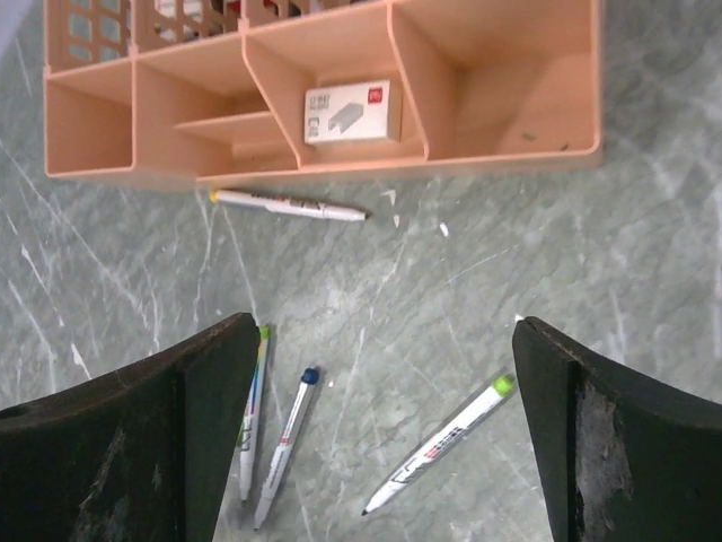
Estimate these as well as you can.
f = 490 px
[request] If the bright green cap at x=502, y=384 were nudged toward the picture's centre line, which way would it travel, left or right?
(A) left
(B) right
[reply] A
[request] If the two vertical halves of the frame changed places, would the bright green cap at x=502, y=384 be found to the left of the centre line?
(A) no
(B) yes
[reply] B
